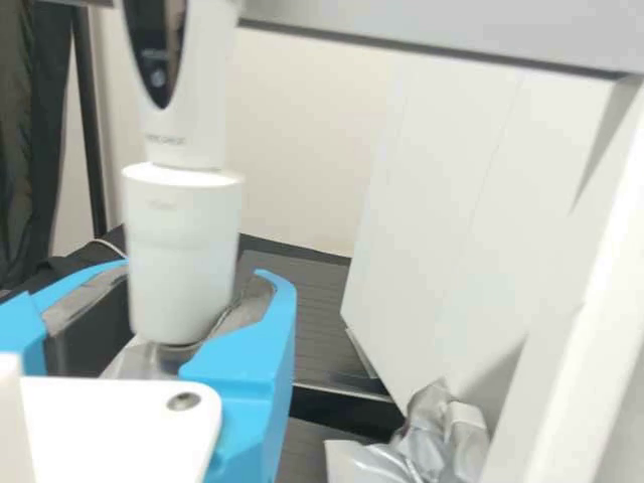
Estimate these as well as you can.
Distance of pixel <262, 181> from the lens?
Answer: Looks like 109.6cm.
camera to pixel <457, 308> distance pls
Answer: Maybe 30.9cm.
Is pixel <621, 283> nearer than 20cm to the camera or not?
Answer: Yes
What is the direct line distance between pixel <255, 112> and pixel <262, 181>?
Answer: They're about 16.8cm apart.
Which is closest to the camera between pixel <380, 330> and pixel <91, 274>?
Answer: Should be pixel <91, 274>.
Distance from camera: which is greater, pixel <472, 216> or pixel <255, 112>?
Answer: Probably pixel <255, 112>.
